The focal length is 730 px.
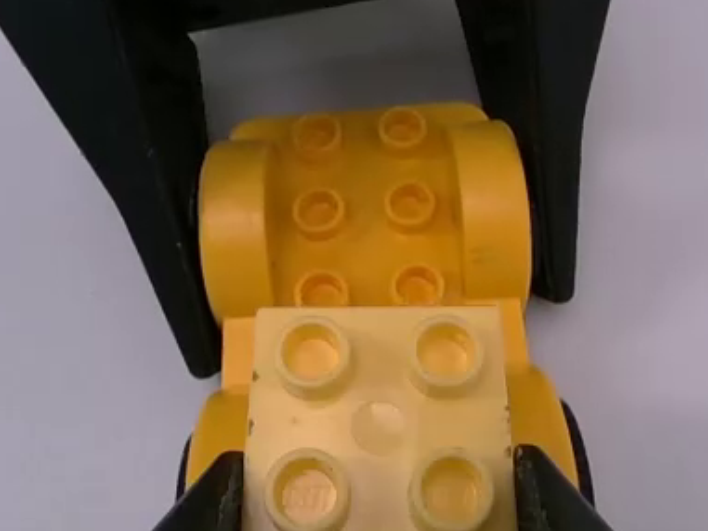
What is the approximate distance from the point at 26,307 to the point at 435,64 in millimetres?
104

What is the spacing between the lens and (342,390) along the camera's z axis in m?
0.091

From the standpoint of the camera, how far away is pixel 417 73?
168mm

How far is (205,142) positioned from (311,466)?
9.4cm

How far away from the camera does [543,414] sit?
4.20 inches

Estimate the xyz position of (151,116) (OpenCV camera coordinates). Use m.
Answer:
(-0.032, -0.024, 0.115)

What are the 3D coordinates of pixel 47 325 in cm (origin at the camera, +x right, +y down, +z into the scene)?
(-6.2, 1.2, 15.0)

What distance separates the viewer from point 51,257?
0.157 meters

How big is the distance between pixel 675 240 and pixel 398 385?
0.084m

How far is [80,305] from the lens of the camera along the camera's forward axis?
0.497 ft

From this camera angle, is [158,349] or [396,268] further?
[158,349]

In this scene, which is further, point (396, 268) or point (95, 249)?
point (95, 249)

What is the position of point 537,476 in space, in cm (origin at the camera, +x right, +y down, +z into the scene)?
(2.1, 2.4, 8.4)

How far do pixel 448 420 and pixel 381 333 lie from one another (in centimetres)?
1.4

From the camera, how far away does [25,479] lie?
13.8 centimetres

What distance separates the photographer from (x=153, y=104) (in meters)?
0.117

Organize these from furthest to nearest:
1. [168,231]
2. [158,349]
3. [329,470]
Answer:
[158,349], [168,231], [329,470]

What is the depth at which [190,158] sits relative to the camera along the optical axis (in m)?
0.133

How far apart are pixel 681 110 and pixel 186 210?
0.110 metres

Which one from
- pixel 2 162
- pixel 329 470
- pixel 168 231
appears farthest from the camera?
pixel 2 162

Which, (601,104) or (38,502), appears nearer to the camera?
(38,502)

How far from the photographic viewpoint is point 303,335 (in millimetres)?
94
